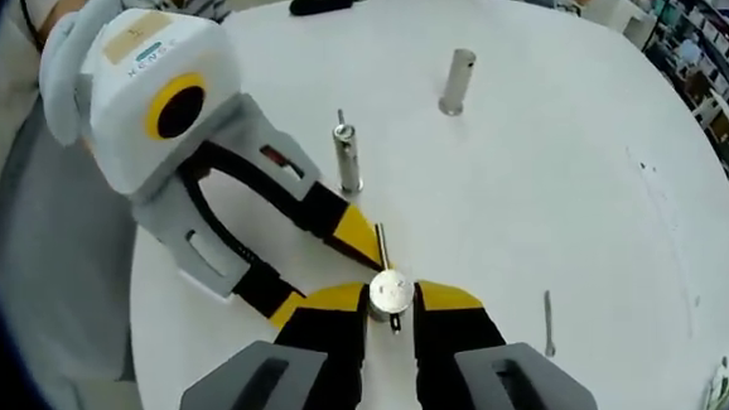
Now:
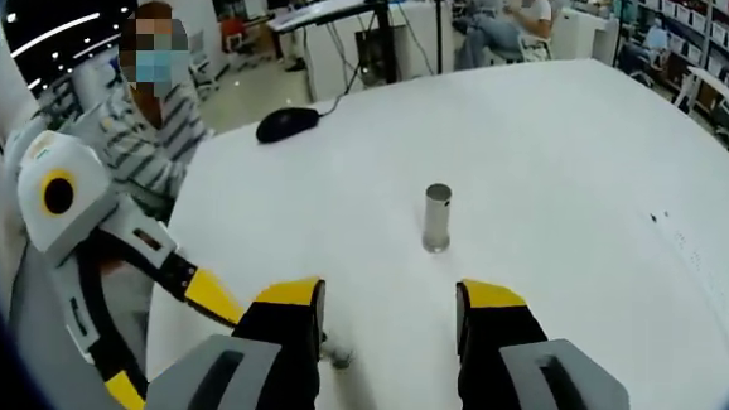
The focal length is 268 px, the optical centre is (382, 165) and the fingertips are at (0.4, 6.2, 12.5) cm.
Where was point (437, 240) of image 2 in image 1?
[451, 106]
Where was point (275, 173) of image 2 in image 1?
[304, 40]
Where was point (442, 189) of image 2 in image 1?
[467, 53]
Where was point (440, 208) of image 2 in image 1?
[464, 67]
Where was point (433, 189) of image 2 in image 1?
[459, 53]
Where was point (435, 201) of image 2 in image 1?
[460, 61]
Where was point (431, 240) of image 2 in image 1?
[447, 105]
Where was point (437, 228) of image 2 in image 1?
[455, 89]
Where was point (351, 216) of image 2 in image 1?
[375, 76]
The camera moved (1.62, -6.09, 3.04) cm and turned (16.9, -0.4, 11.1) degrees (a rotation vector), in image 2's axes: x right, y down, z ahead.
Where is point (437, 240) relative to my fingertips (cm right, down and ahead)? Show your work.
Same point in image 1: (451, 106)
Lens distortion: too large to triangulate
Depth ≈ 21.6 cm
Right of the camera ≈ 4.6 cm
Down from the camera ≈ 6.3 cm
From the fingertips = (right, down, depth) - fingertips = (4.6, 6.3, 21.6) - (0.4, 6.2, 12.5) = (4.2, 0.1, 9.1) cm
Would closing now pinch that exact spot? no
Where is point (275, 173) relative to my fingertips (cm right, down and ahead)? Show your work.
Same point in image 1: (304, 40)
Lens distortion: too large to triangulate
Depth ≈ 33.7 cm
Right of the camera ≈ -14.2 cm
Down from the camera ≈ 1.0 cm
From the fingertips = (right, down, depth) - fingertips = (-14.2, 1.0, 33.7) - (0.4, 6.2, 12.5) = (-14.6, -5.2, 21.2) cm
Would closing now pinch that exact spot? no
